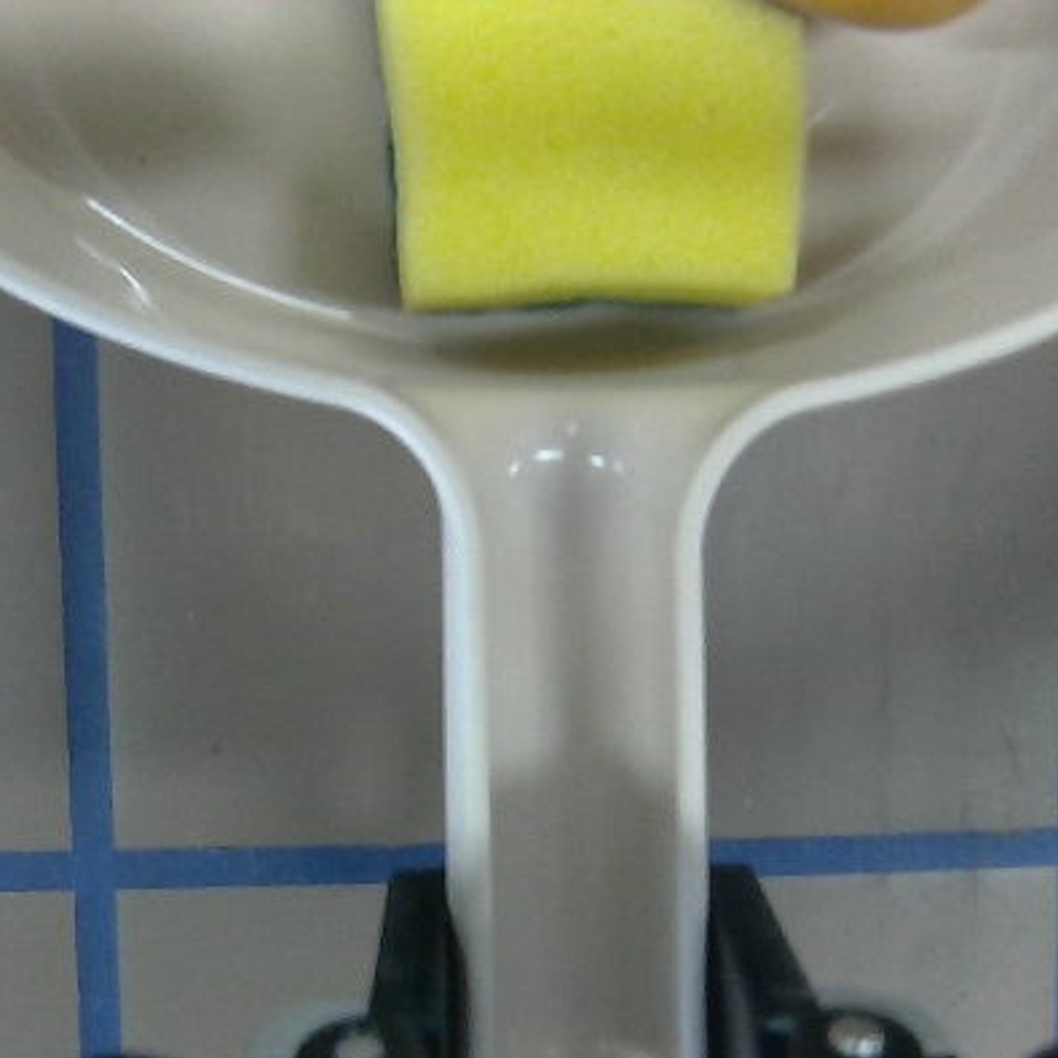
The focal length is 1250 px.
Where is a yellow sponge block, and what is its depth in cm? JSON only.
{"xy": [590, 148], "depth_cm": 17.9}
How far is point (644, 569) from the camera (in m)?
0.150
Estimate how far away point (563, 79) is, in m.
0.178
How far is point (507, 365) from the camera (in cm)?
18.6
